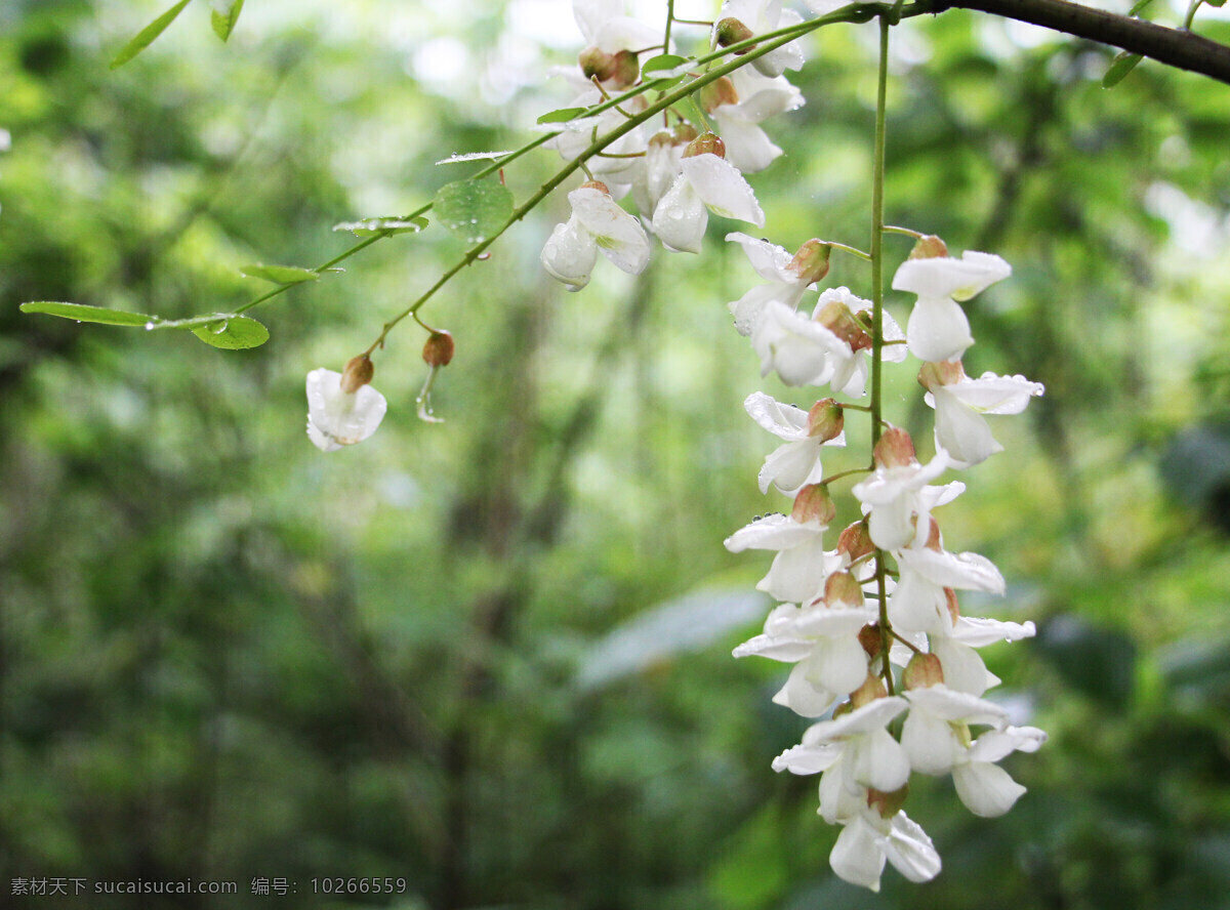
Prompt: Any idea how far the spot at column 791, row 538 is from the small oval leaflet at column 87, row 314, in mm? Roughly is fine. Answer in JSON.
Response: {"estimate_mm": 127}

Prompt: Any idea how far the single white flower on stem at column 971, row 407 is from the hanging flower cluster at column 888, row 553, in mm? Roughly is fine. Answer in JSON.
Response: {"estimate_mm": 31}

Prompt: Any idea how far the white flower at column 902, row 493 is from the white petal at column 951, row 276, in mm? Roughly is fine. Answer in JSON.
Response: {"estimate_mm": 37}

